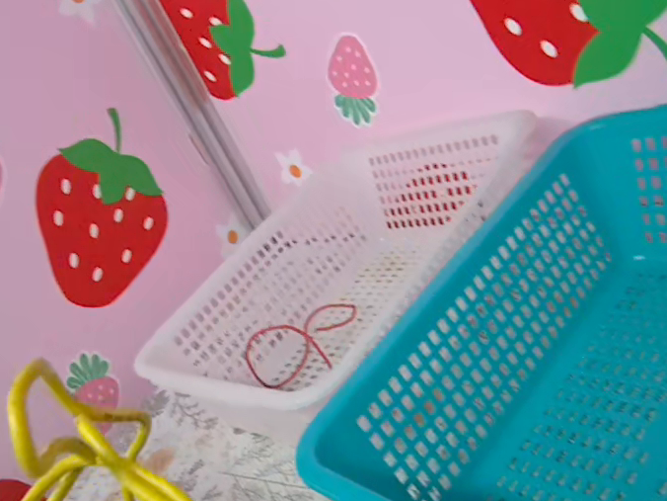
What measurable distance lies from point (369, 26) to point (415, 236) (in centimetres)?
20.8

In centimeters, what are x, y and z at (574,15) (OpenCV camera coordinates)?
(19.9, -17.9, 57.3)

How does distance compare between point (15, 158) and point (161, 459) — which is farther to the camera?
point (15, 158)

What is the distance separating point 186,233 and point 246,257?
24.0 centimetres

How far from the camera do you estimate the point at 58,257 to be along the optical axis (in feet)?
2.494

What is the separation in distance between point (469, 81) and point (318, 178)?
0.186m

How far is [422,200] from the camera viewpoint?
0.708 metres

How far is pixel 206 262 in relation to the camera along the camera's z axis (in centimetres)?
90.3

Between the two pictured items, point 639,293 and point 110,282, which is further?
point 110,282

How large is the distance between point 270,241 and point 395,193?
150mm

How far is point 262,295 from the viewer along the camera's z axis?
2.210ft

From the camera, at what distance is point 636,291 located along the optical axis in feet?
1.644

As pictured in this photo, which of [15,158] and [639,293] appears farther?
[15,158]

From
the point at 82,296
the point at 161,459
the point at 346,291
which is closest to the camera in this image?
the point at 161,459

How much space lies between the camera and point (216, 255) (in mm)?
917

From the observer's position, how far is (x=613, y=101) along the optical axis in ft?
1.939

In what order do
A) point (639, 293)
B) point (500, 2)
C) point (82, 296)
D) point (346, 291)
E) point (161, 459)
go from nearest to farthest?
point (639, 293) < point (500, 2) < point (161, 459) < point (346, 291) < point (82, 296)

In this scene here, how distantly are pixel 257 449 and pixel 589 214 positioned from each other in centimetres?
33.0

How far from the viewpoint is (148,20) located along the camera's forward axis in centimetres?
83.9

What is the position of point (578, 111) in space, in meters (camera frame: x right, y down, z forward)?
(0.218, -0.114, 0.613)

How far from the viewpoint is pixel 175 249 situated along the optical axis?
34.25 inches

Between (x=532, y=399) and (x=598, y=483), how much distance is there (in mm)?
83

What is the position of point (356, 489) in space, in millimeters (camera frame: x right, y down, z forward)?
(11, 112, 321)
